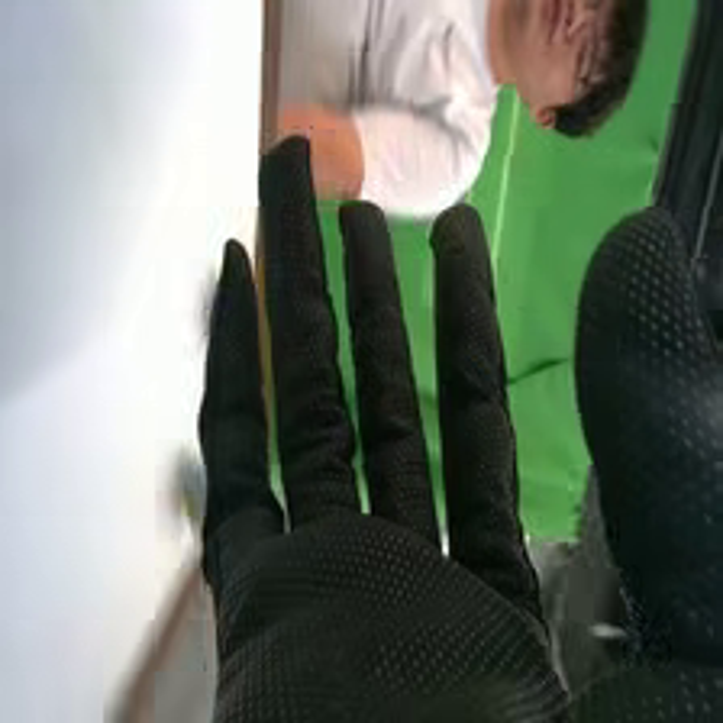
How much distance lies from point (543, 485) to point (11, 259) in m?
1.491

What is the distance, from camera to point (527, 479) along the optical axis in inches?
54.02

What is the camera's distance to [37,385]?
0.561ft

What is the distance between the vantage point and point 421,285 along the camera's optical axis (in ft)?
4.181

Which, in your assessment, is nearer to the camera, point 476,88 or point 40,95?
point 40,95

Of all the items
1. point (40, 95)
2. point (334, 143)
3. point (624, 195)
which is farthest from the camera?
point (624, 195)

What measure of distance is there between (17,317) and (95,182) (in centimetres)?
5.3

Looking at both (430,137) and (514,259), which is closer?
(430,137)

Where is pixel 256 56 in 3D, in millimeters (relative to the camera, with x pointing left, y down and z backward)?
(106, -167, -356)

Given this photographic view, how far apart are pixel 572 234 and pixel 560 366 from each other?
26.4 cm

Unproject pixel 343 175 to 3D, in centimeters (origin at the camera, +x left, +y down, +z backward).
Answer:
(3.6, -17.5, -62.1)

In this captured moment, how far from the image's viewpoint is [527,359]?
4.304 ft

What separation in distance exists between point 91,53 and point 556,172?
1.356 m

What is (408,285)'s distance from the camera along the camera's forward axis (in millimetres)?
1279

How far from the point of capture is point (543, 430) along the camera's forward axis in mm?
1339

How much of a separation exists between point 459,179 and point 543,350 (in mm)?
766

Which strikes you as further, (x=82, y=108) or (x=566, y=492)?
(x=566, y=492)

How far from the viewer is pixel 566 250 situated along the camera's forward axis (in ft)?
4.135

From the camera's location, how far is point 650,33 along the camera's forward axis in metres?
1.181

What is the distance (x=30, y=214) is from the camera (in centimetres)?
15.4

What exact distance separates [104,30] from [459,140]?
0.622 m

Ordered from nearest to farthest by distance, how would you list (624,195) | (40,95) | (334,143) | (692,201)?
(40,95)
(334,143)
(624,195)
(692,201)

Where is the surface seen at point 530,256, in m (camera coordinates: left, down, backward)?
(-0.583, -0.202, -1.277)
